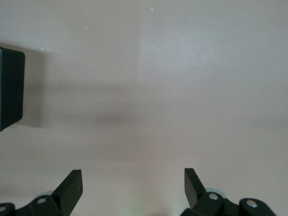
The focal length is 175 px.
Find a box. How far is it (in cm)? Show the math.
Pixel: (11, 87)
Opposite edges: (12, 50), (12, 124)
Size in the image = 124 - 50 = 74 px
True size ≈ 21.9 cm
Depth = focal length × true size / size in the image = 175 × 21.9 / 74 = 51.8 cm
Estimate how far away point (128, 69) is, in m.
0.541
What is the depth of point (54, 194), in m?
0.115
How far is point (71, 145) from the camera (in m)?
0.603
